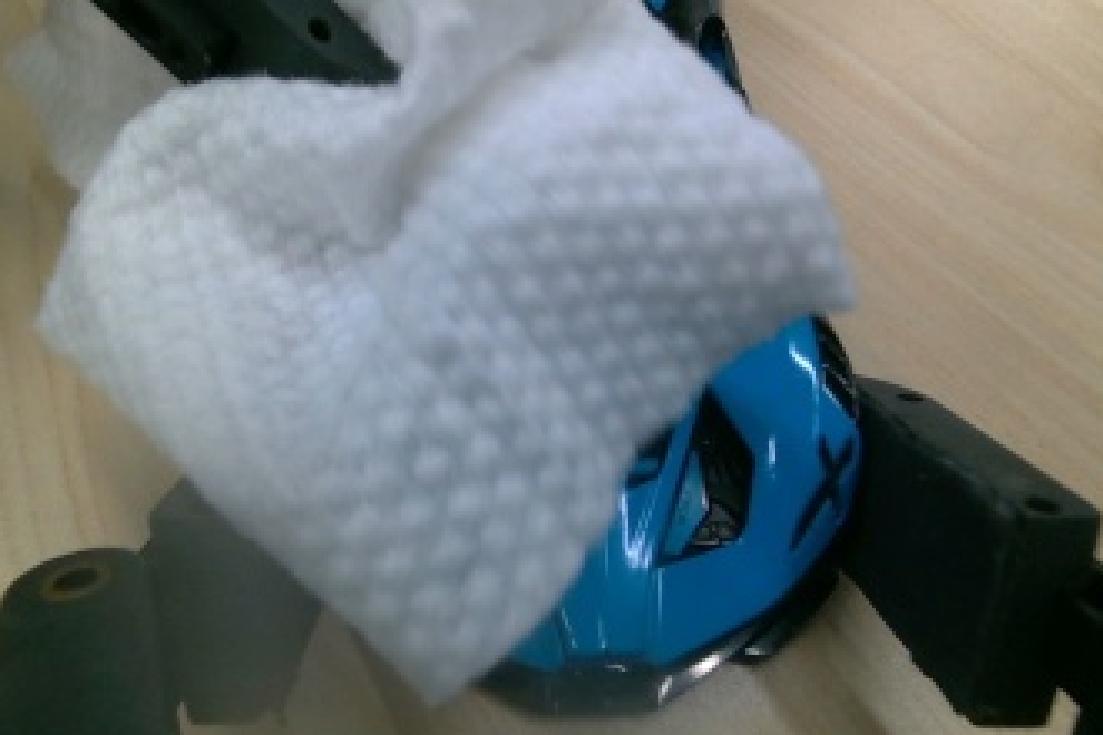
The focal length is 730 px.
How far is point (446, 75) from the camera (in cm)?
7.7
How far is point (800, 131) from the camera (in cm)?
14.8
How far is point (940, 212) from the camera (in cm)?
13.7
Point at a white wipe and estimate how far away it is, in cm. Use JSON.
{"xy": [409, 285], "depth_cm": 7.4}
